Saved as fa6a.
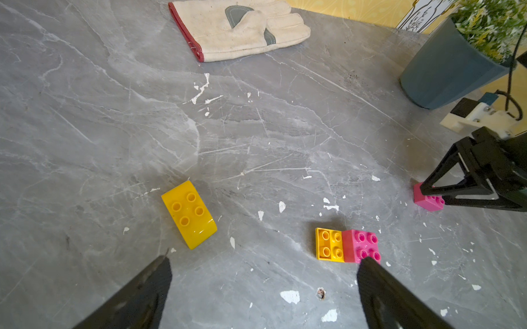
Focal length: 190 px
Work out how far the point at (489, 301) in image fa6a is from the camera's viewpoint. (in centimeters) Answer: 28.1
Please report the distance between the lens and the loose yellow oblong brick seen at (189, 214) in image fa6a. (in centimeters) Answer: 19.7
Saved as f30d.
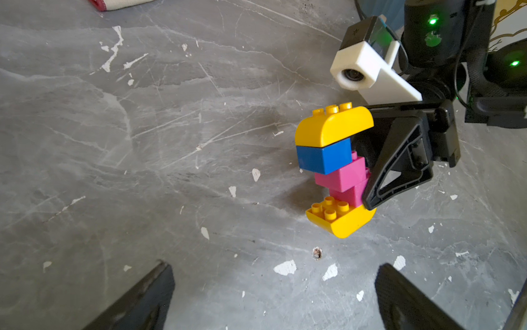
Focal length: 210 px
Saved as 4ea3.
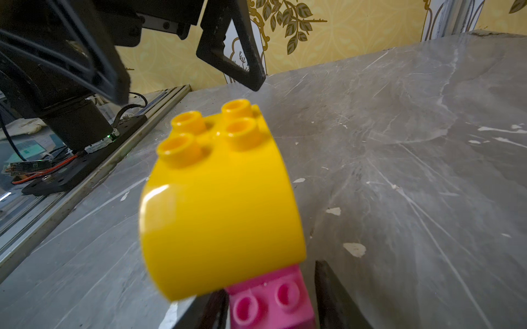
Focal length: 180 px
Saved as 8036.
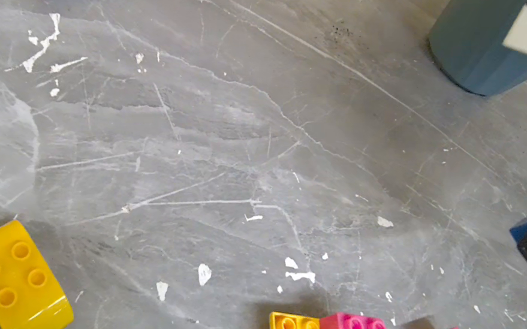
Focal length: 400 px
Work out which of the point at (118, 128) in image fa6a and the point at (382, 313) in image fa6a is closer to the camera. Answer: point at (382, 313) in image fa6a
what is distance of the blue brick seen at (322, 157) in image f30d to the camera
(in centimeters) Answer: 15.8
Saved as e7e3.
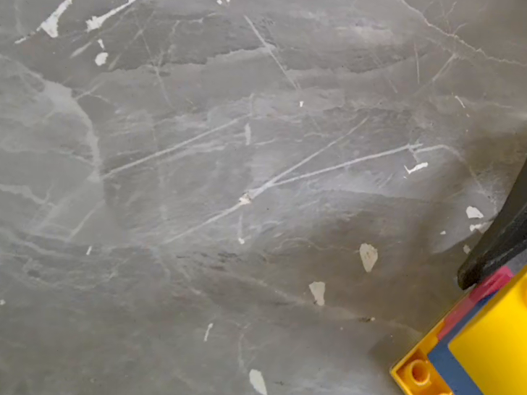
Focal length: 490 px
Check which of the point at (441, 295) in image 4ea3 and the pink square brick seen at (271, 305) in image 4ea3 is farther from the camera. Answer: point at (441, 295) in image 4ea3
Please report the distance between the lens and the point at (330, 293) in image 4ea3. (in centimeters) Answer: 7.4
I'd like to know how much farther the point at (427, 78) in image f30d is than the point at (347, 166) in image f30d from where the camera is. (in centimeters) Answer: 3.4
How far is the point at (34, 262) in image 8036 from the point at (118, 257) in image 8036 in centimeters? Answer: 5.2
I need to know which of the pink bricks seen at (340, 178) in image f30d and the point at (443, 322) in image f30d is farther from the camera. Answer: pink bricks seen at (340, 178) in image f30d
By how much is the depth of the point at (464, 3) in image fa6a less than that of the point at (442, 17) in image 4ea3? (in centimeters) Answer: 11.5
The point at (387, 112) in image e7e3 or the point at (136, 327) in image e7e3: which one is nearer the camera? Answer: point at (136, 327) in image e7e3
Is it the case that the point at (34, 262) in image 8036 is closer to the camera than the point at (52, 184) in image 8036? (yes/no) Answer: yes
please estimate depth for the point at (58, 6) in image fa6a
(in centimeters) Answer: 26.6
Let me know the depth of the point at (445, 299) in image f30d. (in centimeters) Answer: 24.1
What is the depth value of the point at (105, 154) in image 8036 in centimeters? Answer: 26.0
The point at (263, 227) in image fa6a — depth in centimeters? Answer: 23.2
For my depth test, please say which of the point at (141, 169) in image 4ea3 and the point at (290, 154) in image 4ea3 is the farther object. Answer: point at (141, 169) in image 4ea3
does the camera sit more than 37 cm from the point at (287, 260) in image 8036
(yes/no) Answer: no
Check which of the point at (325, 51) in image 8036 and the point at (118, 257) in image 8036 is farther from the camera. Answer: point at (325, 51) in image 8036
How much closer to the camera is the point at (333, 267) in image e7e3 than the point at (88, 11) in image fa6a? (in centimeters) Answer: 4.8
